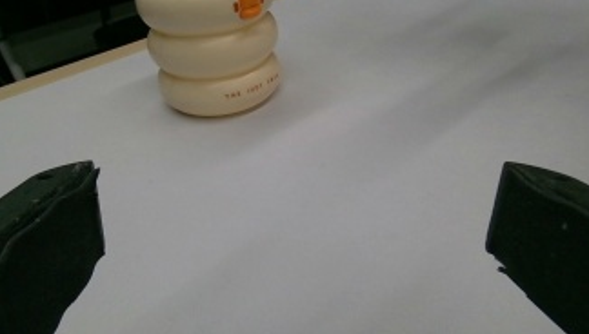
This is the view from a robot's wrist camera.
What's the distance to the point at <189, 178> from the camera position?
10.0 inches

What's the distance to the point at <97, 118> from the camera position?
12.7 inches

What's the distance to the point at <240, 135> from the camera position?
11.5 inches

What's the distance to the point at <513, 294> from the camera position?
7.1 inches

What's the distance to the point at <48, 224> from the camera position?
2.6 inches

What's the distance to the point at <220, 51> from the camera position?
10.9 inches

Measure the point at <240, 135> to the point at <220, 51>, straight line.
2.4 inches

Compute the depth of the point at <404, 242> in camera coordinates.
8.1 inches

